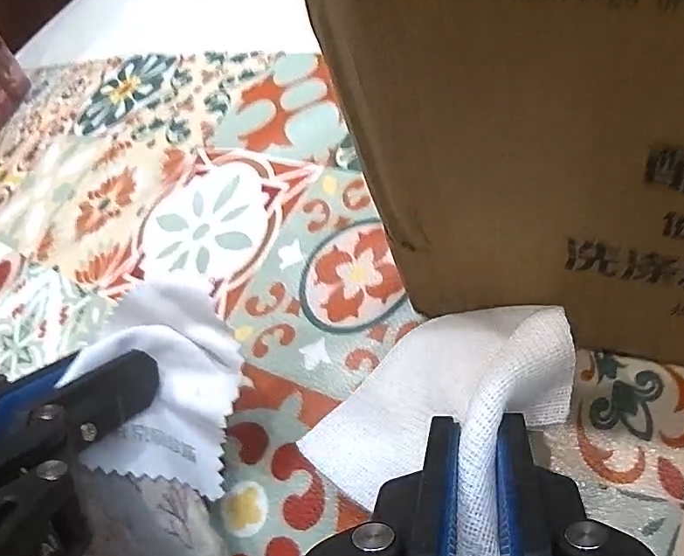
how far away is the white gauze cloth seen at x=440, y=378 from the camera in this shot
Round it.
Maybe 13 centimeters.
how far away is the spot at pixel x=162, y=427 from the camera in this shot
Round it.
Maybe 16 centimeters.
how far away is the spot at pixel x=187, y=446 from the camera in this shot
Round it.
Maybe 16 centimeters.
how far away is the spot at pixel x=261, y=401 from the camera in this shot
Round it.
Maybe 20 centimeters.
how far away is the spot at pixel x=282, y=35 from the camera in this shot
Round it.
Maybe 35 centimeters.
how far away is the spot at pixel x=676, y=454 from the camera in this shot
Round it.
Maybe 14 centimeters.
